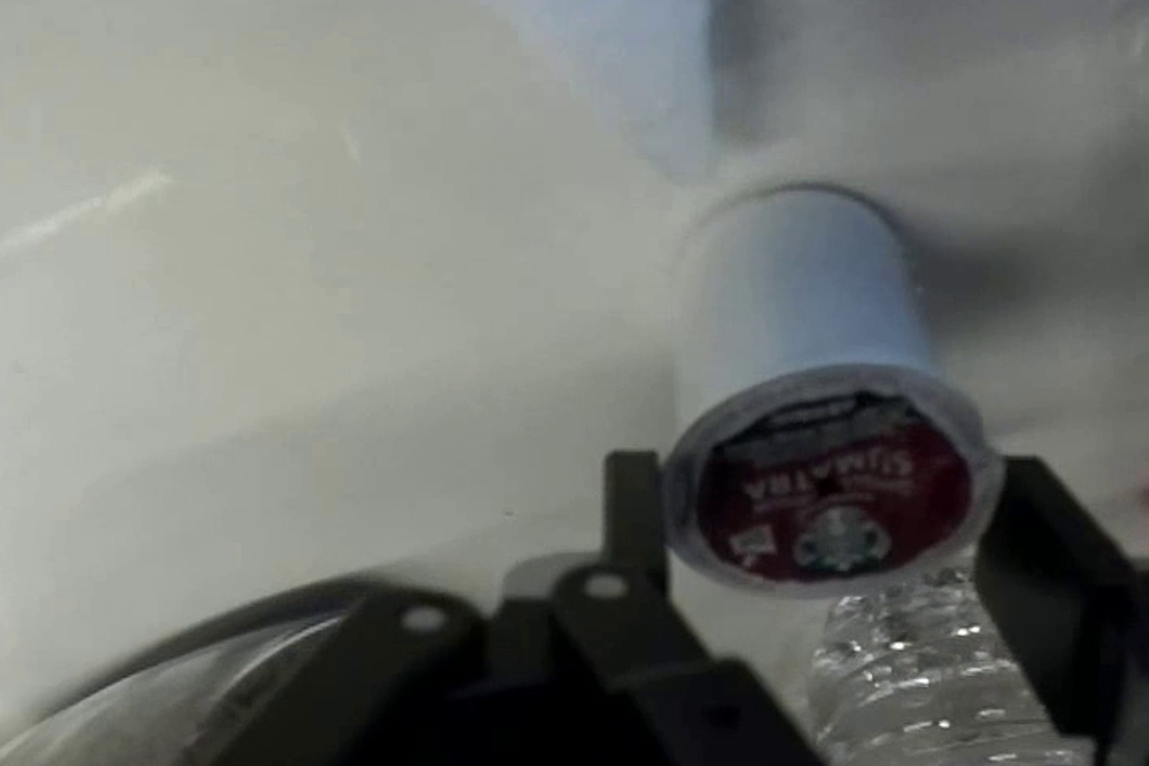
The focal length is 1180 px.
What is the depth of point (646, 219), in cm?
19.2
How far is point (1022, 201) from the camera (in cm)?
19.1
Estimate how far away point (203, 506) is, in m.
0.25
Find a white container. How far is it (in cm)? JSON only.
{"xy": [802, 285], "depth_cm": 16.5}
